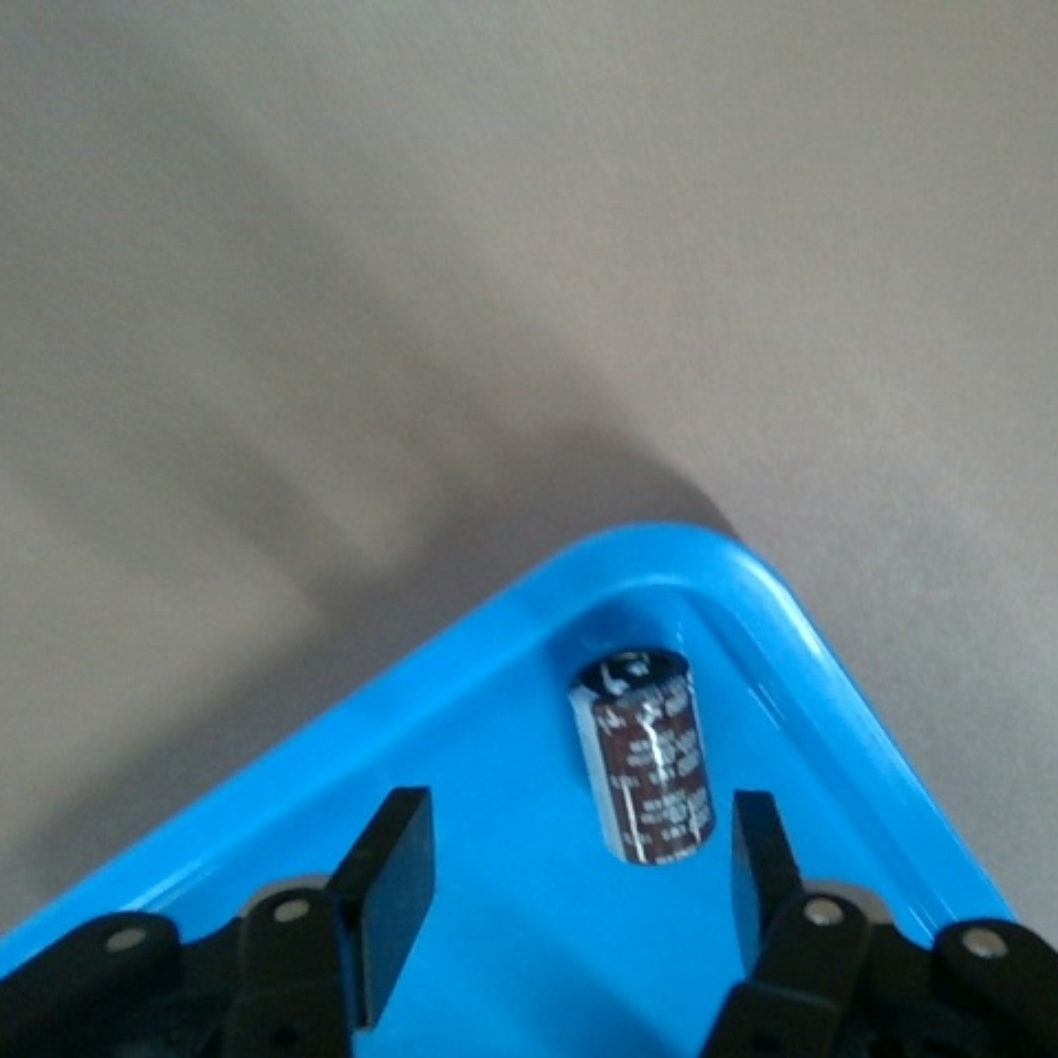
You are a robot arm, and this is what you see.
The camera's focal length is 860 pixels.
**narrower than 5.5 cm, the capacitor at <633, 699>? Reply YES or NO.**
YES

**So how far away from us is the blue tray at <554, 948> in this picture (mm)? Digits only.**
252

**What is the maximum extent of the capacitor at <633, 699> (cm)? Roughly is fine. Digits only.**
5

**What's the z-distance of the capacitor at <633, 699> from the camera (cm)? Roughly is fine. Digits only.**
20

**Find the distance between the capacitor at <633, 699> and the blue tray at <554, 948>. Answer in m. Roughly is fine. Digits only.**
0.10

